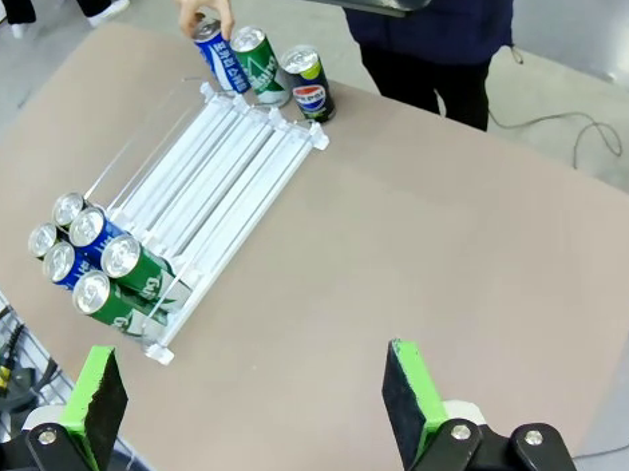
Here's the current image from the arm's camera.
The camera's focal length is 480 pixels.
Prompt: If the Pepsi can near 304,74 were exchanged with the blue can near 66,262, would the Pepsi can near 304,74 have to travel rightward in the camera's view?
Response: No.

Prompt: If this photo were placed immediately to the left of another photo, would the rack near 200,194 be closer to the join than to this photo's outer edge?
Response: No.

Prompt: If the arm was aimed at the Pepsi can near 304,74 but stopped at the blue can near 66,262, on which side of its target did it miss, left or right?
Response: Left.

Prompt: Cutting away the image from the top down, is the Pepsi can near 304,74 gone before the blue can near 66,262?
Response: Yes.

